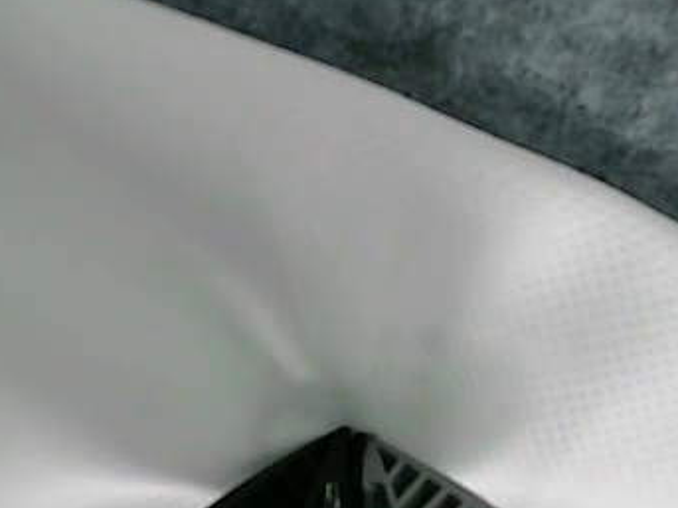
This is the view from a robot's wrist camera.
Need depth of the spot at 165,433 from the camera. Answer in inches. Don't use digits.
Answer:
Five inches
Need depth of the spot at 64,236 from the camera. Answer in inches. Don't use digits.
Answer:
Five inches
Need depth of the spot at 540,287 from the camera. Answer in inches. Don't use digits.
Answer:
Five inches
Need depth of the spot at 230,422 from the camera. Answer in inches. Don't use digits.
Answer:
Five inches
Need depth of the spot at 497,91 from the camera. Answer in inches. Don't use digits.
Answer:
Four inches
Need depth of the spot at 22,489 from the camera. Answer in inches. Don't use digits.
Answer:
Six inches
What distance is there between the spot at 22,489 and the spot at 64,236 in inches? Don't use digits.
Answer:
Two inches
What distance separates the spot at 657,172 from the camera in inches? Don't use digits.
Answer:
Four inches
